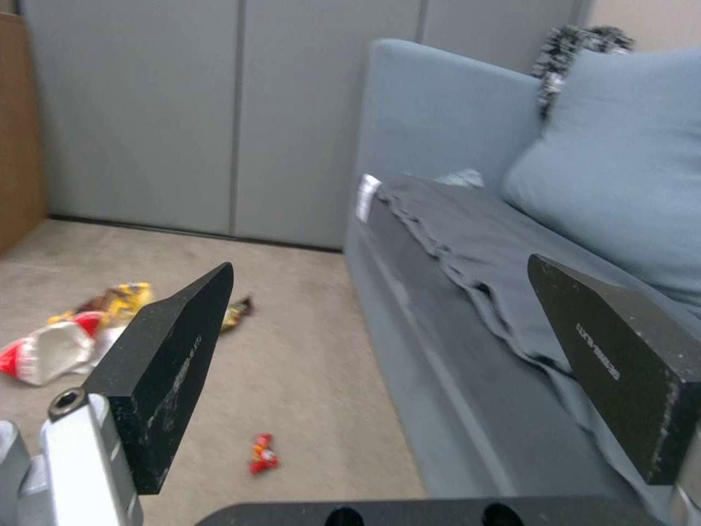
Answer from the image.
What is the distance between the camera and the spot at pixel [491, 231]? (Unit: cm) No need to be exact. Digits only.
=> 65
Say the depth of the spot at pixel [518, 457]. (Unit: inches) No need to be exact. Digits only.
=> 13
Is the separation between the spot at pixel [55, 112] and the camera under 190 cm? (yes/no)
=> yes
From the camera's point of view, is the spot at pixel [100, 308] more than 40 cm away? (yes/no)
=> yes
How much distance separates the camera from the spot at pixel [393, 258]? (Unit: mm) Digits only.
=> 659
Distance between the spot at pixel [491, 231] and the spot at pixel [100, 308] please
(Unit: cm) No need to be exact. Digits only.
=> 77
